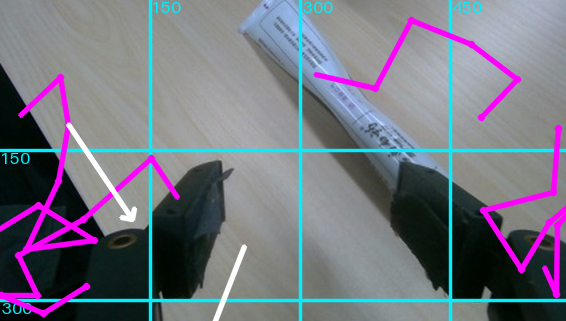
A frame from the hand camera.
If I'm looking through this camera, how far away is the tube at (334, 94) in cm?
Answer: 16.7 centimetres.
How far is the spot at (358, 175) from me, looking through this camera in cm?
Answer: 17.9 centimetres.
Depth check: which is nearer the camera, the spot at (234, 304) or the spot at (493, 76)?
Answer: The spot at (234, 304).
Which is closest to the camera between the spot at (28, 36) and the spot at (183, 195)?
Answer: The spot at (183, 195).
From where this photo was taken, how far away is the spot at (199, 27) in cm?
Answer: 22.1 centimetres.
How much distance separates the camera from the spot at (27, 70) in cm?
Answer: 19.4 centimetres.
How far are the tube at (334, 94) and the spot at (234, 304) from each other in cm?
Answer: 12.4 centimetres.
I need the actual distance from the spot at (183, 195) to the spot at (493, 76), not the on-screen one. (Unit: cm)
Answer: 25.0 centimetres.
